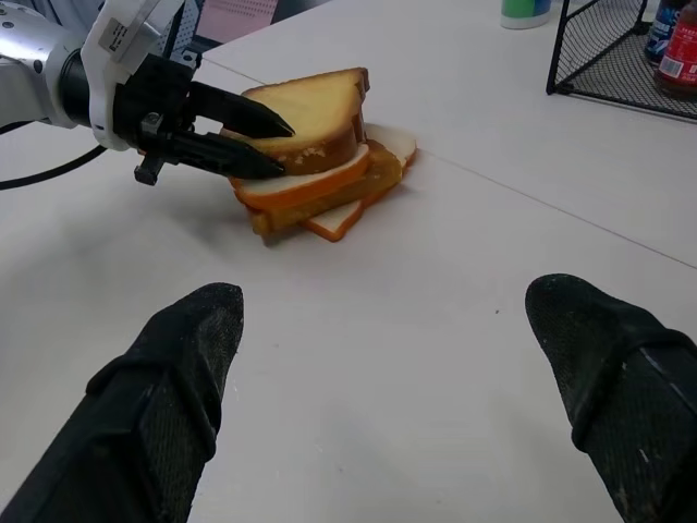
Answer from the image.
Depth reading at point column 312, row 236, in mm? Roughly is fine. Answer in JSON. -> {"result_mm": 315}
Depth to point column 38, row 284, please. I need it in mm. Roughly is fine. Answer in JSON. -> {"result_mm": 321}
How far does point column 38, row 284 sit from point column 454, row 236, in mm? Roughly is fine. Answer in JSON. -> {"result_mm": 309}
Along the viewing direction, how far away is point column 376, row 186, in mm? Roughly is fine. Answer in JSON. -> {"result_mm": 314}
